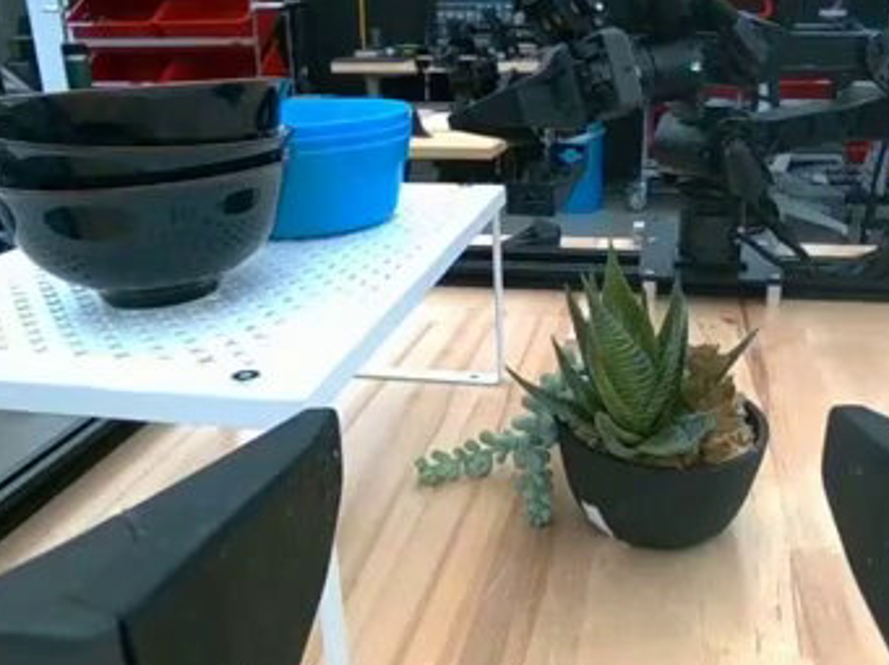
- lateral correction for the bowl at (139, 243): left
- remaining stroke from fingertips to the bowl at (139, 243): 0.20 m
- distance from fingertips to the small potted green plant at (655, 428): 0.28 m
